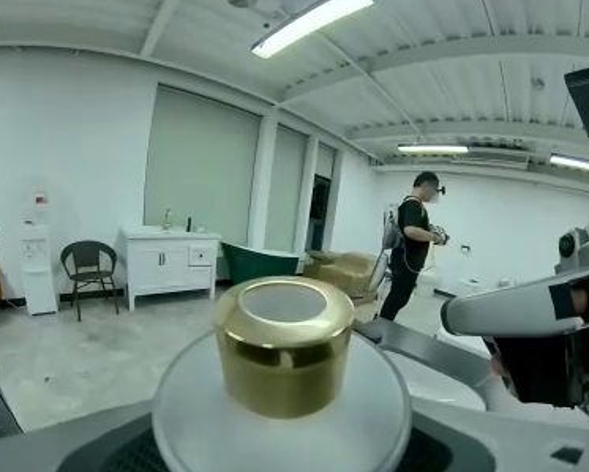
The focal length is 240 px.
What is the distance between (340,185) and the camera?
4672 mm

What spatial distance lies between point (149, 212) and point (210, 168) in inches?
38.63

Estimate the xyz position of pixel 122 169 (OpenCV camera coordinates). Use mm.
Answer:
(-1805, -778, 2217)

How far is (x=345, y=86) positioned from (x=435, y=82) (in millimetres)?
1074

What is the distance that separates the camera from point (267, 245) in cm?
387.8

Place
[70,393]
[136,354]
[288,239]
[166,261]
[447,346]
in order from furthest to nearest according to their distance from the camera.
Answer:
[288,239] → [166,261] → [136,354] → [70,393] → [447,346]

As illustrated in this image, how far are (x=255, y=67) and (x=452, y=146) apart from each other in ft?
9.661

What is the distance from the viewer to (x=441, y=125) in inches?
126.47

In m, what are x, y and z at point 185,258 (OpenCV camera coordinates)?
(-1.155, 0.209, 2.380)

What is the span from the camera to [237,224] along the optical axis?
3451 millimetres

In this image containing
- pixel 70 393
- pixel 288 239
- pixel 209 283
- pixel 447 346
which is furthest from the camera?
pixel 288 239

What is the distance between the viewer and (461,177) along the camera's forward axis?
4172 millimetres

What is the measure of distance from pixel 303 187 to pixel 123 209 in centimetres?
280.7

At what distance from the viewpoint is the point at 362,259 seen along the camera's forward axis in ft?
10.766

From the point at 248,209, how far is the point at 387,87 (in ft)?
8.114

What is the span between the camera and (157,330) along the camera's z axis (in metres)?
1.730

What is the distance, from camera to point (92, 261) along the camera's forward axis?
1936 millimetres

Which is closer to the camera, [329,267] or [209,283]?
[209,283]

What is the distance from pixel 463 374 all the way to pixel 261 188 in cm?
335.6

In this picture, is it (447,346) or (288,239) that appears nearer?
(447,346)

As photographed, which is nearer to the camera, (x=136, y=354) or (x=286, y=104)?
(x=136, y=354)

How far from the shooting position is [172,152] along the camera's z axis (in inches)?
104.37

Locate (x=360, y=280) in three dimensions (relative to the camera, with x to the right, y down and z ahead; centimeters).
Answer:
(89.2, 57.4, 309.3)
